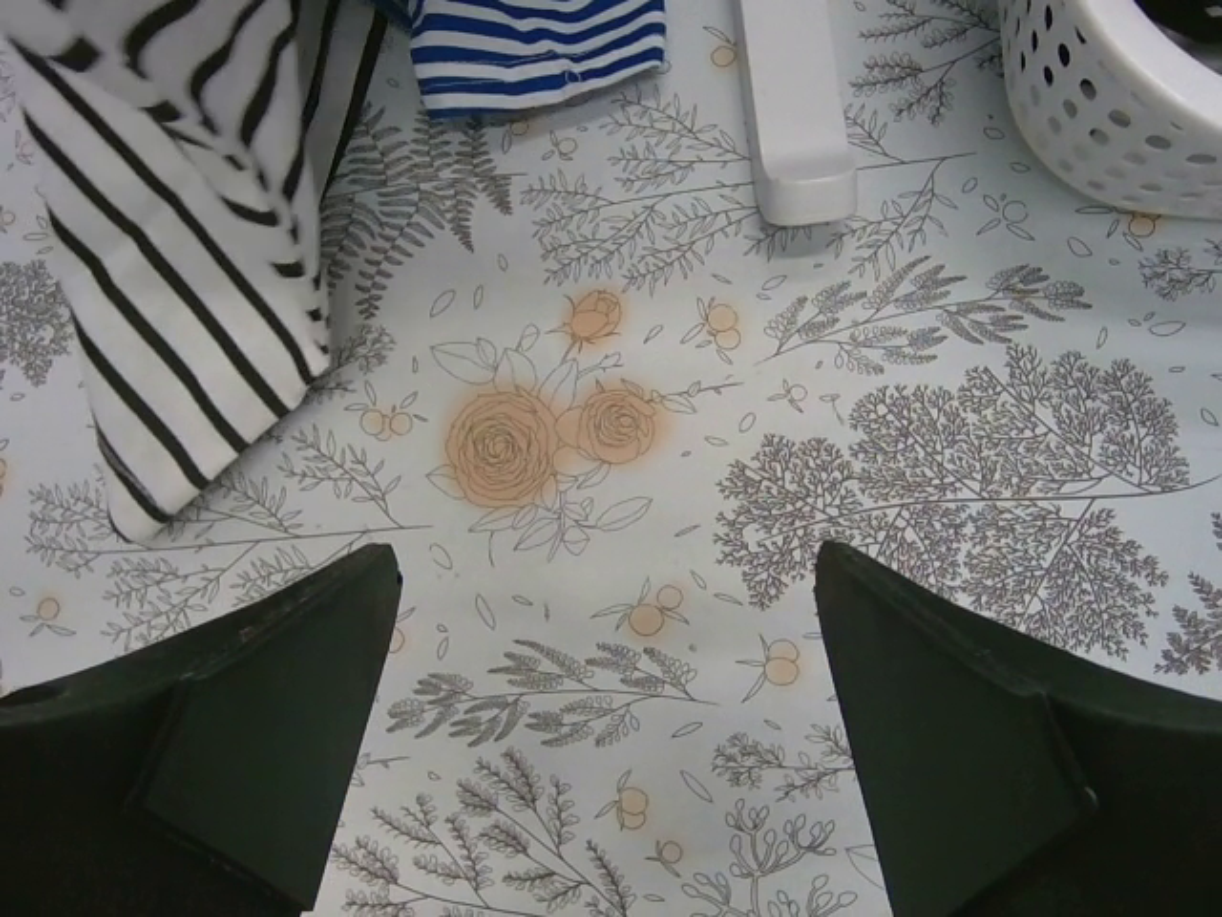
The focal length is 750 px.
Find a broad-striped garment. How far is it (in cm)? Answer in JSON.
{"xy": [485, 56], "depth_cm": 26.0}
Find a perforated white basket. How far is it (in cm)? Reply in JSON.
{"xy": [1117, 109], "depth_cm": 19.1}
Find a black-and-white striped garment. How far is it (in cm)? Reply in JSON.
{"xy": [193, 363], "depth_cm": 26.0}
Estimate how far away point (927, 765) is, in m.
0.097
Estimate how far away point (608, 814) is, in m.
0.249
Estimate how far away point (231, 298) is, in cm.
25.4
